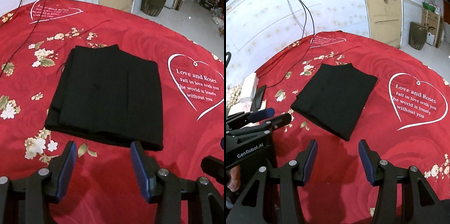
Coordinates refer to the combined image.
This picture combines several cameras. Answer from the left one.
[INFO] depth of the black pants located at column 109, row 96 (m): 0.25
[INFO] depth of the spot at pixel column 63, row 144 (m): 0.23
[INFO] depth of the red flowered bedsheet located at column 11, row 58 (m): 0.30
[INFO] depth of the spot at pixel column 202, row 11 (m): 2.51
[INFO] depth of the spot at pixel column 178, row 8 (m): 2.00
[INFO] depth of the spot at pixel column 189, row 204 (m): 0.07
